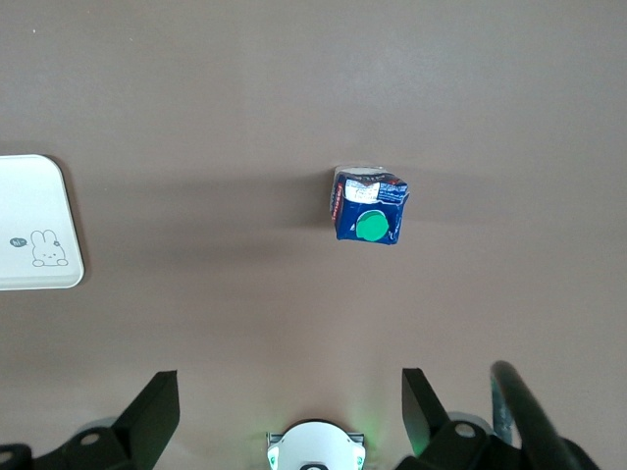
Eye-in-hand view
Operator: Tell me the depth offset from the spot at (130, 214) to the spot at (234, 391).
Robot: Depth difference is 0.097m.
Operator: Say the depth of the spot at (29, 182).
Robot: Depth: 0.589m.
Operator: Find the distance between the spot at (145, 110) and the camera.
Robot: I'd estimate 0.560m.
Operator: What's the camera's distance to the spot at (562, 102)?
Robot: Roughly 0.542m from the viewpoint.
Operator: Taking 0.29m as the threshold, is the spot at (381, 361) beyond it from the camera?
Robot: yes
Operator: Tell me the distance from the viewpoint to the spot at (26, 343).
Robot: The depth is 0.684m.
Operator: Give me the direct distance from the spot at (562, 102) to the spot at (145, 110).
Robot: It comes to 0.608m.
